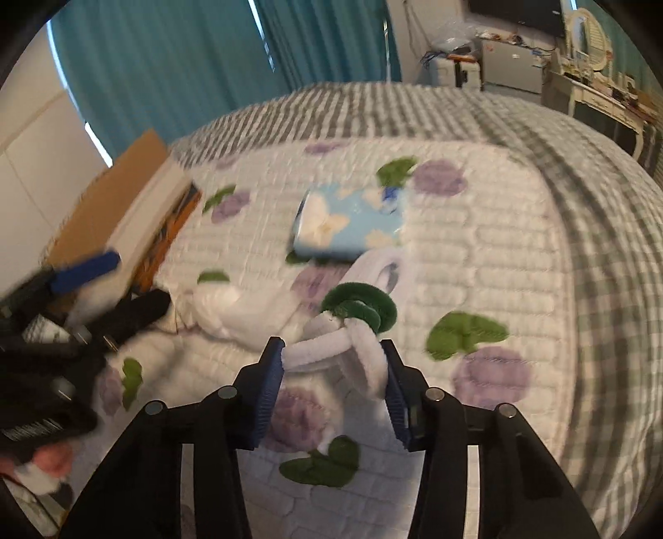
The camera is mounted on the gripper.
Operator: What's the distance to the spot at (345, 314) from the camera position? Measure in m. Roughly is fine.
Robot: 0.11 m.
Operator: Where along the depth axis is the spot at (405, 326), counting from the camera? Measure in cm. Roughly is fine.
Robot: 14 cm.
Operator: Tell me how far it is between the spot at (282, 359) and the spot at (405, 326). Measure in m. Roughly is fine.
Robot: 0.08 m.
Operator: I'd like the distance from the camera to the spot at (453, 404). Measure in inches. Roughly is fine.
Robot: 3 in.
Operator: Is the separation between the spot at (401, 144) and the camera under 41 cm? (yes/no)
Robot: Yes.
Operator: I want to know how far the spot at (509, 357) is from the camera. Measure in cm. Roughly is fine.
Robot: 11 cm.
